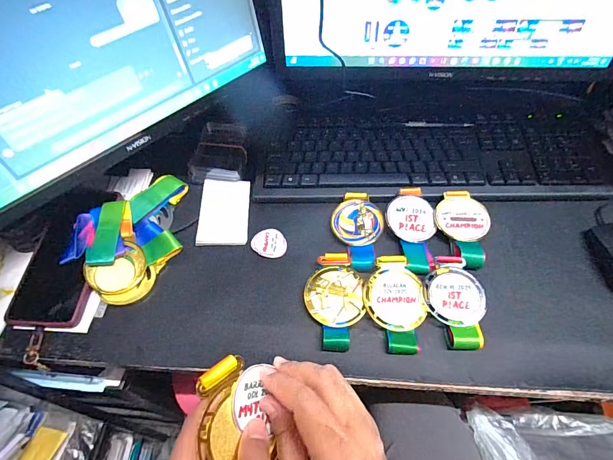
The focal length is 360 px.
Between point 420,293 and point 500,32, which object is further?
point 500,32

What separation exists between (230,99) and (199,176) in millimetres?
110

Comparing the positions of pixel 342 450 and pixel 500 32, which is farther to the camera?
pixel 500 32

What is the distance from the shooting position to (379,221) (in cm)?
43.2

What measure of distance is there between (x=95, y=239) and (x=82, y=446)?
1.134 feet

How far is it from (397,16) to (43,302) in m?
0.552

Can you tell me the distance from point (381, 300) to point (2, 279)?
1.411 feet

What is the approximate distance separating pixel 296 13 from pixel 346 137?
0.165 m

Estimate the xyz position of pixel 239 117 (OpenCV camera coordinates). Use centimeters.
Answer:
(-9.1, -15.2, 48.9)

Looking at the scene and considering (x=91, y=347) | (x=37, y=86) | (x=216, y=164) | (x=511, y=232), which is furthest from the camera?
(x=216, y=164)

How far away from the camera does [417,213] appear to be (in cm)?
43.4

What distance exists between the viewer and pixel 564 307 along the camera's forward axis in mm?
373

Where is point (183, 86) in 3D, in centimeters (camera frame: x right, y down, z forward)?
(-14.4, -16.9, 42.3)

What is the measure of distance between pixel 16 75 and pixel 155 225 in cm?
19.1

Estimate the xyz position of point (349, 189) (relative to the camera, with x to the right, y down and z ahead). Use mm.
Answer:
(55, -52, 460)

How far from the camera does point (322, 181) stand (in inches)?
18.46

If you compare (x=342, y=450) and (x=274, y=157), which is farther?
(x=274, y=157)

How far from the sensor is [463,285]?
14.63 inches

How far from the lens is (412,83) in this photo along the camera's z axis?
49.3 cm

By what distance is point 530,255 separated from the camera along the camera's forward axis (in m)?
0.414

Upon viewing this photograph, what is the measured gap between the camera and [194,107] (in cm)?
44.8

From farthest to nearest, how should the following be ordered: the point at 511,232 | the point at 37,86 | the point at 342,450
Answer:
1. the point at 511,232
2. the point at 37,86
3. the point at 342,450

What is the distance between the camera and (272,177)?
474 millimetres
